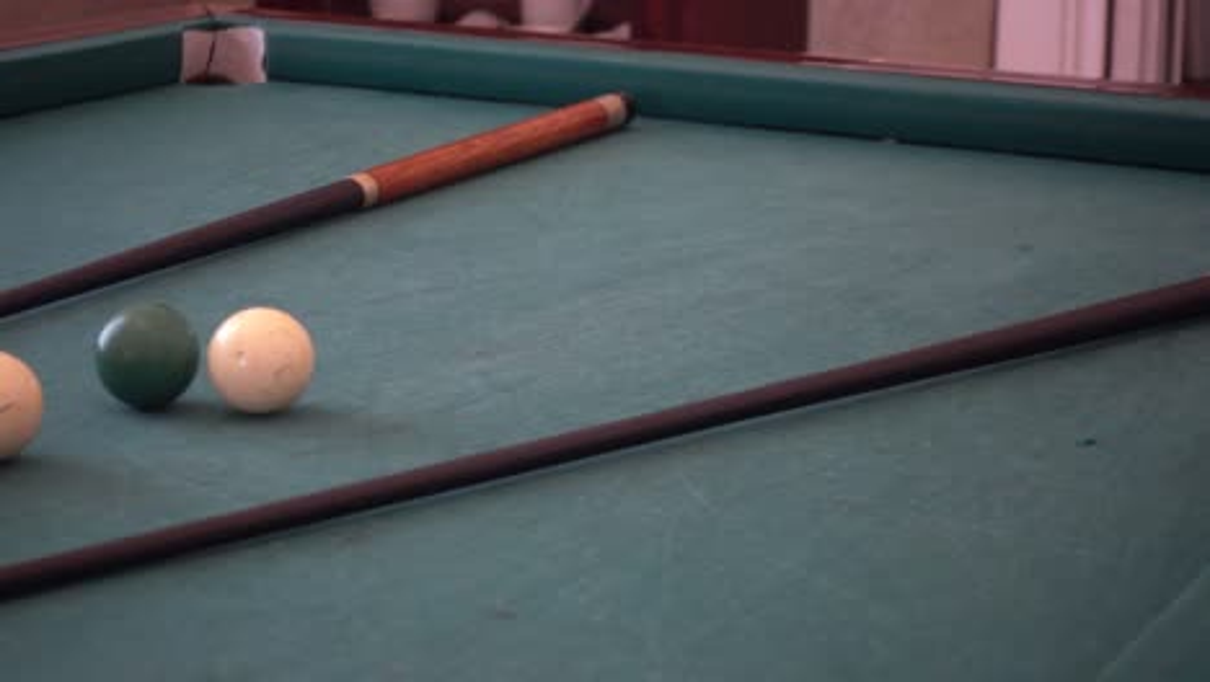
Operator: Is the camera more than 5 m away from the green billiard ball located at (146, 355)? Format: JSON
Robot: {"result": false}
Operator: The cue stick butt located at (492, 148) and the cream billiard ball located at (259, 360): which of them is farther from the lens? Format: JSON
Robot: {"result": "cue stick butt"}
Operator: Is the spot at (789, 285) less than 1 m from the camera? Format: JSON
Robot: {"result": false}
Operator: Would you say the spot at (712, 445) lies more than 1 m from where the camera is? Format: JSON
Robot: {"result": true}
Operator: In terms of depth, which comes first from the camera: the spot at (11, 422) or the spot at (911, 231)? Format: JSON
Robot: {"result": "spot at (11, 422)"}
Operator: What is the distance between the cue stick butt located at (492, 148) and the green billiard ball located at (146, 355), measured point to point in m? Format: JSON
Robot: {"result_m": 0.68}
